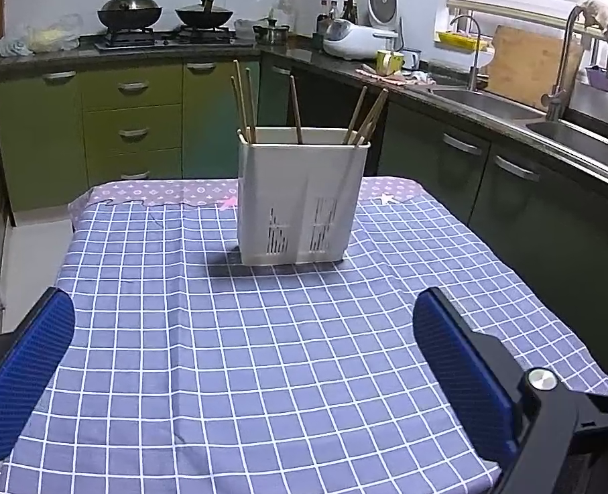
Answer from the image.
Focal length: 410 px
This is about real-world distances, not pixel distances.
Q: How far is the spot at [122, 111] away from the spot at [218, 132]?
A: 50.0 cm
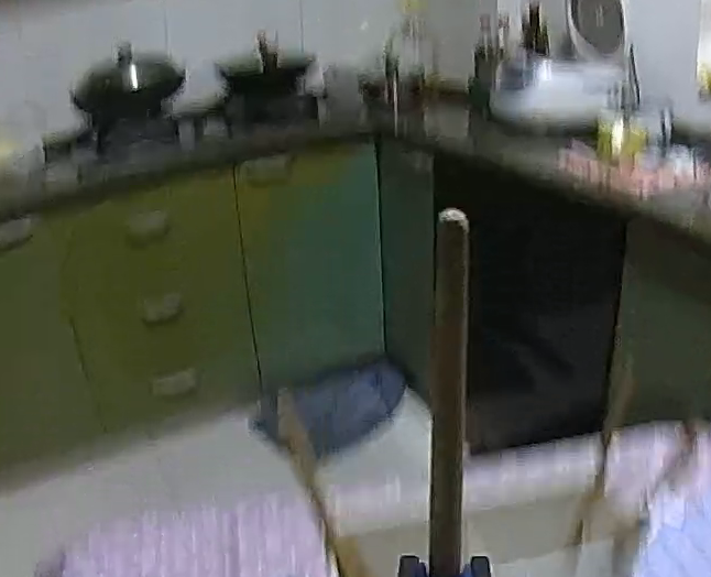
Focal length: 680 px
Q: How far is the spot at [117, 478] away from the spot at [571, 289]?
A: 128.6 cm
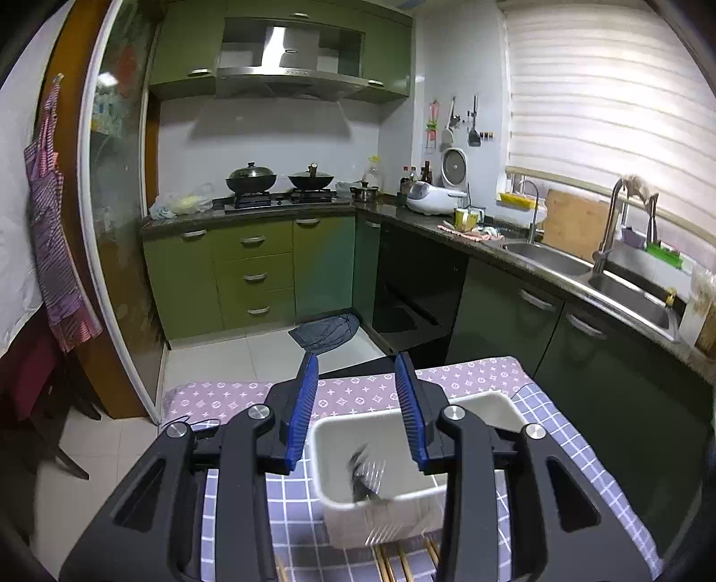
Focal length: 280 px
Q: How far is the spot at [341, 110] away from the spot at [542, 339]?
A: 204.8 cm
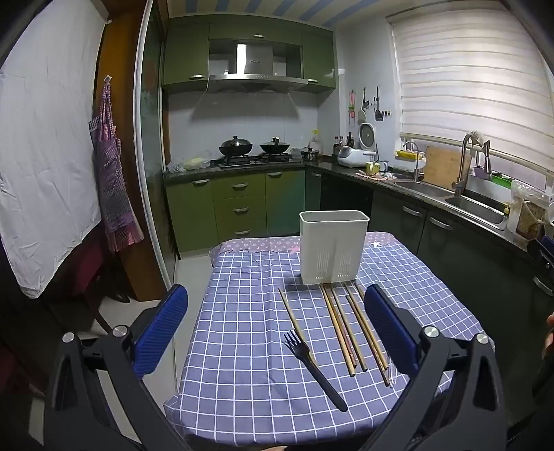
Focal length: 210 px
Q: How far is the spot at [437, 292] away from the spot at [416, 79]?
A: 173.6 cm
